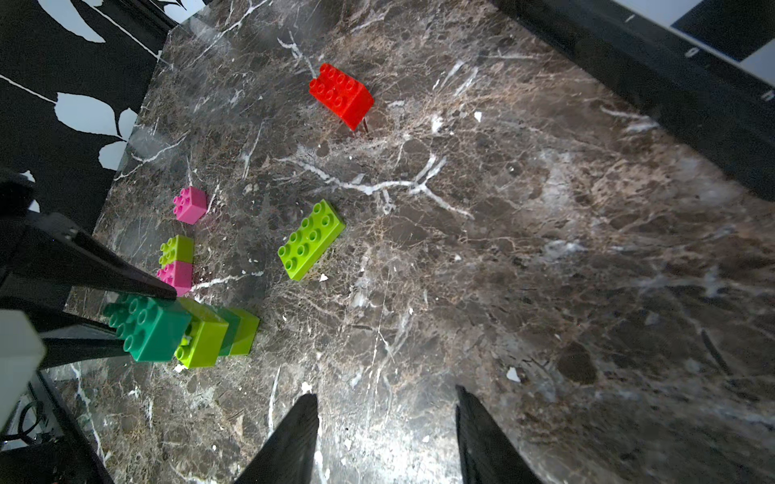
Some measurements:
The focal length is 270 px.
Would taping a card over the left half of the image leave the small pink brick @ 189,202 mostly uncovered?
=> no
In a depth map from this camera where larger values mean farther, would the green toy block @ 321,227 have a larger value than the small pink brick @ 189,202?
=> no
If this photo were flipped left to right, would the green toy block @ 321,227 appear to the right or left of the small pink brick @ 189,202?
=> left
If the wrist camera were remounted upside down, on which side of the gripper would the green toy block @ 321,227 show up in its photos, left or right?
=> right
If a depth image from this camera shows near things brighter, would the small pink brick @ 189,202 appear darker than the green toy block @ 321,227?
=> yes
